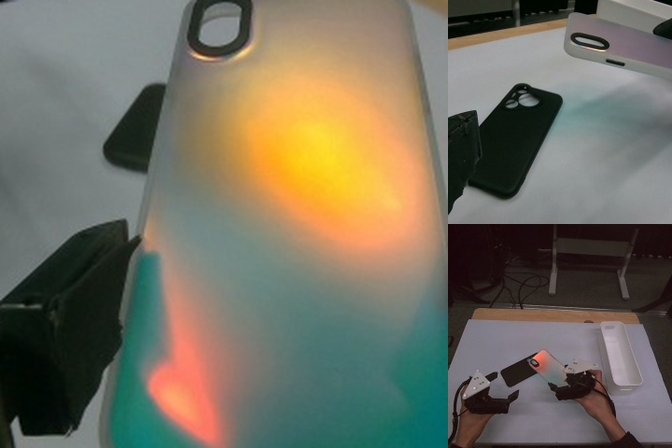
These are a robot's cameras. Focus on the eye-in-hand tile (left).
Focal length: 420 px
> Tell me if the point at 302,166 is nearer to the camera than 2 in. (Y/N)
N
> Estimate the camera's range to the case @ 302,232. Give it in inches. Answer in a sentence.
It's 3.3 in away.
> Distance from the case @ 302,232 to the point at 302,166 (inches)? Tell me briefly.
Approximately 0.6 in.
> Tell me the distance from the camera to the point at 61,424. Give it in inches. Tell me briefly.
Approximately 2.7 in.
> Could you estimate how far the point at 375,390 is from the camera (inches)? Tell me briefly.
2.8 in.
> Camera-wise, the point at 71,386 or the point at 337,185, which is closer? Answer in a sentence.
It's the point at 71,386.
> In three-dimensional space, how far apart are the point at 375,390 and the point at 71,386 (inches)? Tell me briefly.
approx 2.0 in
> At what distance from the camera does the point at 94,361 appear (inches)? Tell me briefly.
Looks like 2.9 in.
